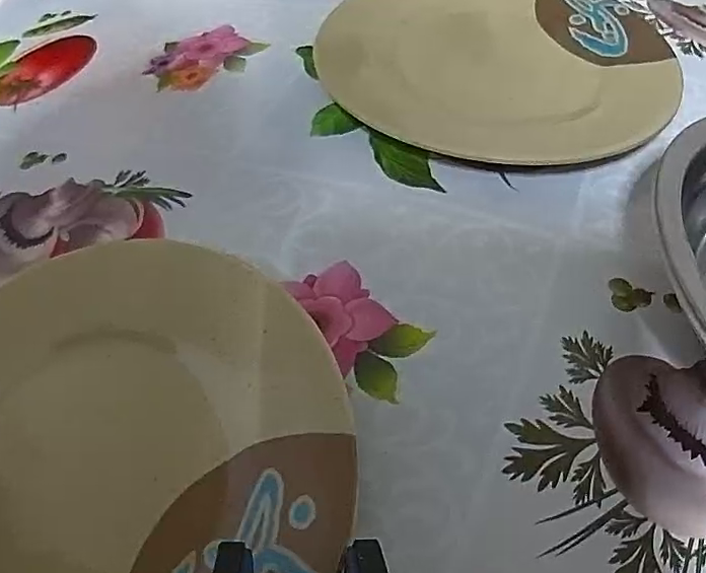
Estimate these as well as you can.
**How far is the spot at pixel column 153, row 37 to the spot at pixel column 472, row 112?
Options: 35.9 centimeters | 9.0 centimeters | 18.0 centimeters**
18.0 centimeters

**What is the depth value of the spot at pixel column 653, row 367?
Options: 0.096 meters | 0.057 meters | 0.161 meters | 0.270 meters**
0.161 meters

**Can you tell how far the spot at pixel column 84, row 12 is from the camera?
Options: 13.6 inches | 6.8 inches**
13.6 inches

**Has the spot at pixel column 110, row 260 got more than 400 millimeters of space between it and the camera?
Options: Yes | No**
No

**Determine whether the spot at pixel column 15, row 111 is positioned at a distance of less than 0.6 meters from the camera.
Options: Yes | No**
Yes

